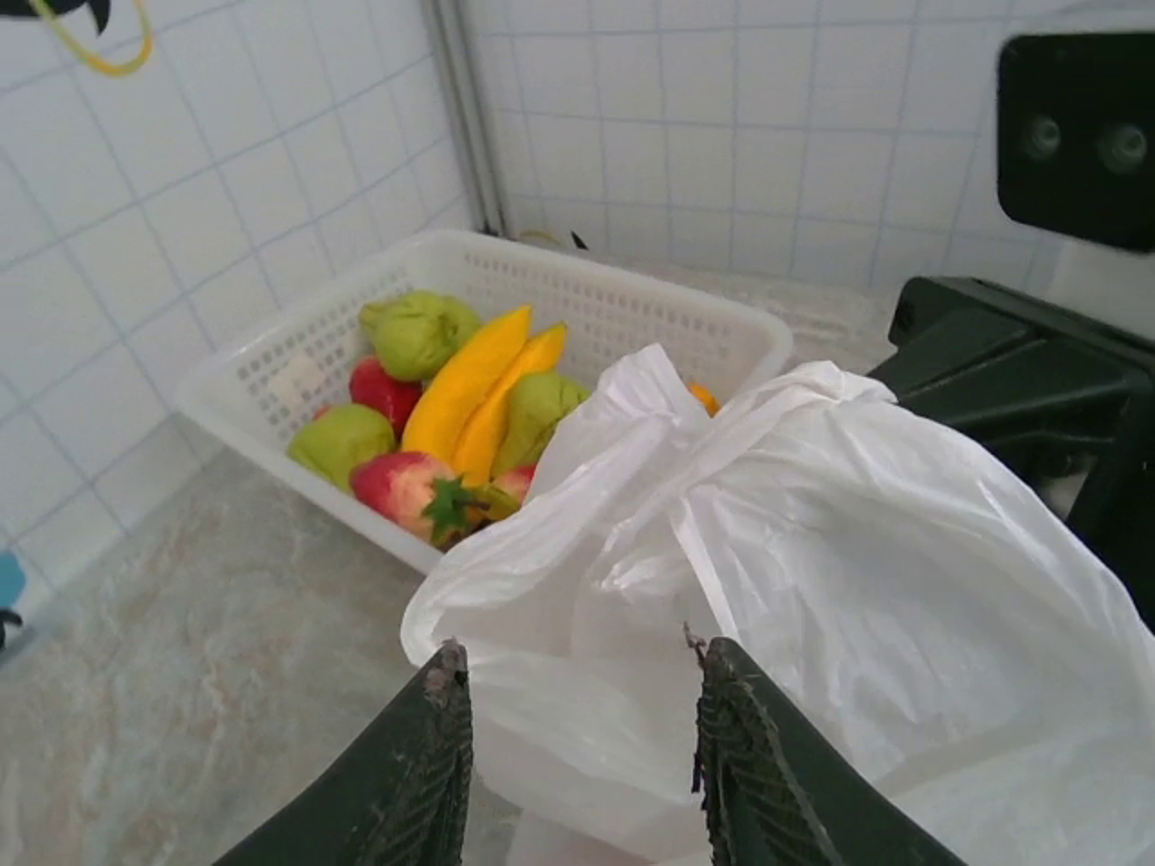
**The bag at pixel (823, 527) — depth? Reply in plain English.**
Estimated at 11.8cm.

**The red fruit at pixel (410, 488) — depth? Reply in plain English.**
Estimated at 37.3cm.

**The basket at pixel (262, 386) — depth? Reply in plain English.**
Estimated at 51.8cm.

